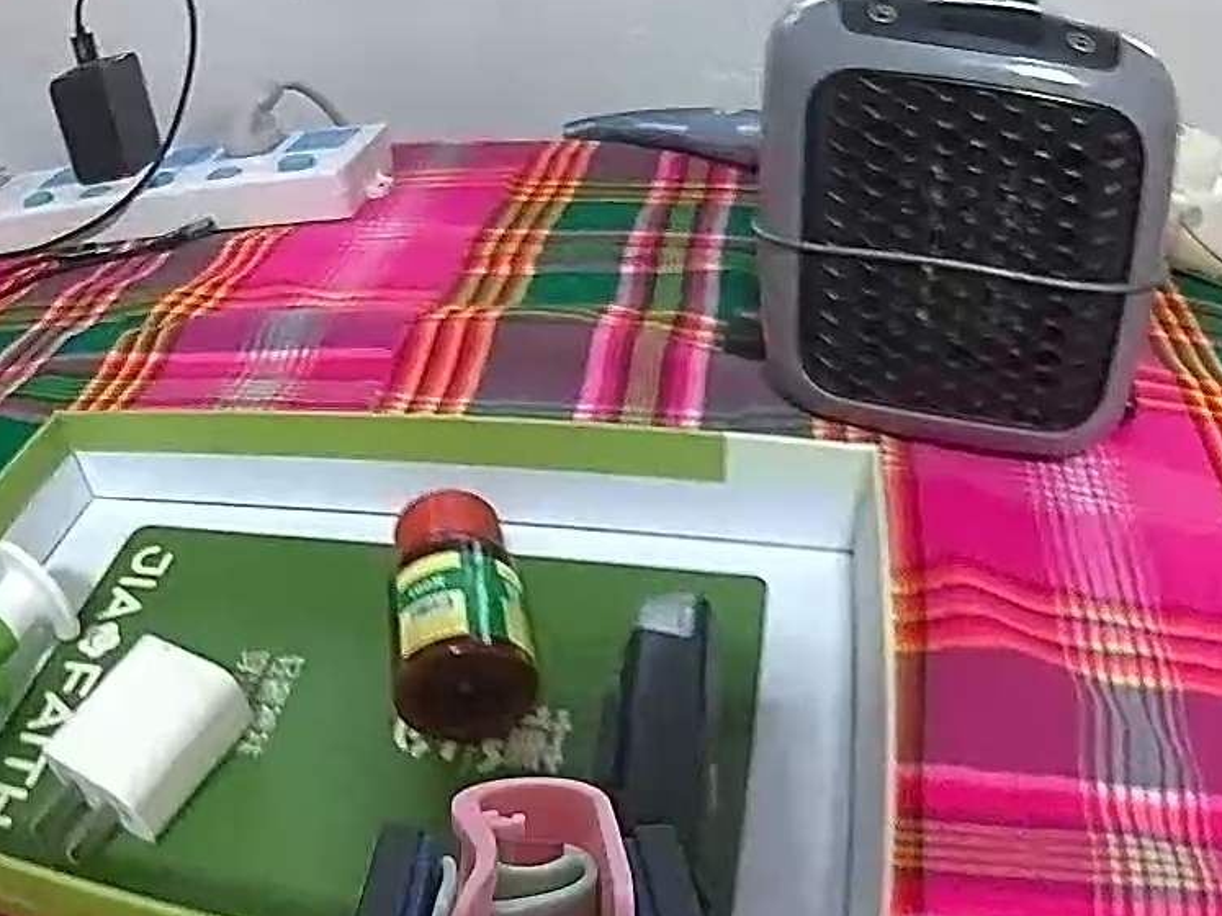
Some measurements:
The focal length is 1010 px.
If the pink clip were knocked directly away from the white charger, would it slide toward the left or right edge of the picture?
right
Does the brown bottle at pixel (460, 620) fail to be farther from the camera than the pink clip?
no
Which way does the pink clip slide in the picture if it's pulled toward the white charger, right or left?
left
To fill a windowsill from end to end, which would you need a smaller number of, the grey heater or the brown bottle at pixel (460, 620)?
the grey heater
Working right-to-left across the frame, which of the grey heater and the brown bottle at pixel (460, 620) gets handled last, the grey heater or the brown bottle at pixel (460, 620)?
the brown bottle
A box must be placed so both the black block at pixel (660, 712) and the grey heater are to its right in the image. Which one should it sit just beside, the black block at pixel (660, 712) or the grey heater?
the black block
